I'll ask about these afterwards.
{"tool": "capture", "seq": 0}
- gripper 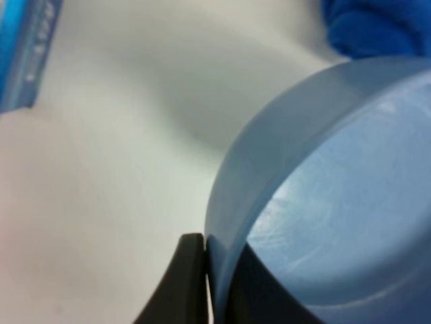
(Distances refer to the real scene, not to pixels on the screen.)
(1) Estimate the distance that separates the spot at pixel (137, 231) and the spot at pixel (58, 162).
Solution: About 5.8cm.
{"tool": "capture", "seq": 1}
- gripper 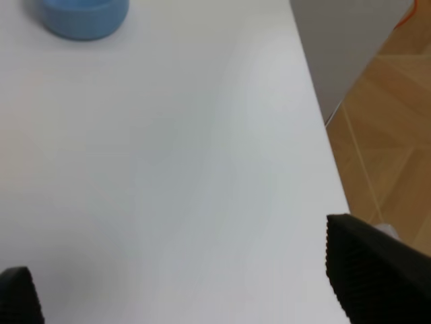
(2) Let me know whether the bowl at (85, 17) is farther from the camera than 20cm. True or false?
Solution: True.
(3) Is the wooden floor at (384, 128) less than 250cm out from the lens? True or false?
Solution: True.
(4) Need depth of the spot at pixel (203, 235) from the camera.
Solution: About 34.8cm.
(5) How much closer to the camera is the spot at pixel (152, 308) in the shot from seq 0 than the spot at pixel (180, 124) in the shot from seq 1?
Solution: 33.0cm.
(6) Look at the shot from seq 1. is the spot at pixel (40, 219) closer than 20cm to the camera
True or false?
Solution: False.
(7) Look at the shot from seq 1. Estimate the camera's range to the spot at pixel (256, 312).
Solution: About 32.2cm.
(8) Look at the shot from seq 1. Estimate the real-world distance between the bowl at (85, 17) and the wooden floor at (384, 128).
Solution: About 122.8cm.
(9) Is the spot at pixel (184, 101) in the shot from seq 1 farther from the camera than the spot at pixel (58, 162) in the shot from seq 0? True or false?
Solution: True.
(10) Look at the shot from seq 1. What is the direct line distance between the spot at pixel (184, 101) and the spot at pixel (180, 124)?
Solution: About 2.9cm.
